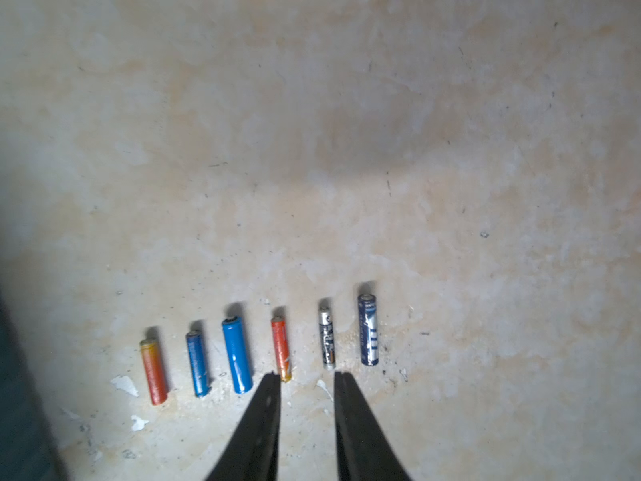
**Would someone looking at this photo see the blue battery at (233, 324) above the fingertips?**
Yes.

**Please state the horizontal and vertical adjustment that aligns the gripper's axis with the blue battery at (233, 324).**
Left 44 mm, then down 46 mm.

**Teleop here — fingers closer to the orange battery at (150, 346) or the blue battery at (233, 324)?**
The blue battery.

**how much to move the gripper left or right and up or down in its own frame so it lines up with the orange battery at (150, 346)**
Left 100 mm, then down 57 mm.

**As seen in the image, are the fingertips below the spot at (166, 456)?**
No.

